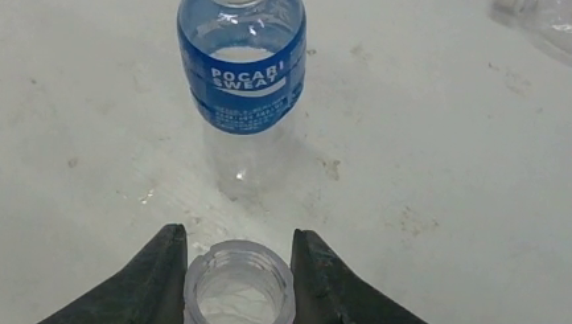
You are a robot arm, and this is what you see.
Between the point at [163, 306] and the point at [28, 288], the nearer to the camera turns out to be the point at [163, 306].
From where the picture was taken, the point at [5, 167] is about 41 centimetres away.
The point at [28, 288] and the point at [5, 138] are 11 centimetres apart.
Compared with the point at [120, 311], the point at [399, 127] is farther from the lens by 34 centimetres.
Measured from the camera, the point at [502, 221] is 41 centimetres away.
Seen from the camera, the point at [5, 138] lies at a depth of 41 centimetres.
